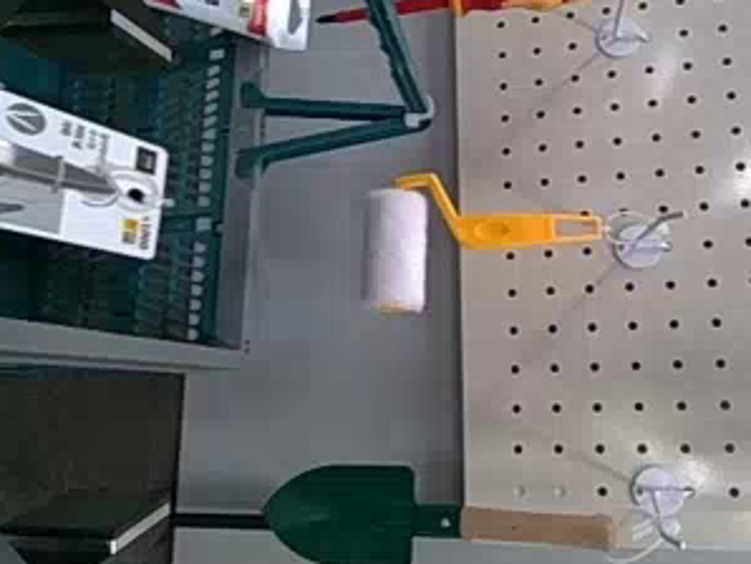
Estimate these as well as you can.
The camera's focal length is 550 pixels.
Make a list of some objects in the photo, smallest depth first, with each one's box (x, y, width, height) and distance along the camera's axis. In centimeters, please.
- yellow paint roller: [365, 174, 240, 138], 35.4 cm
- white pegboard hook: [607, 466, 89, 98], 37.3 cm
- white pegboard hook: [605, 209, 80, 60], 40.4 cm

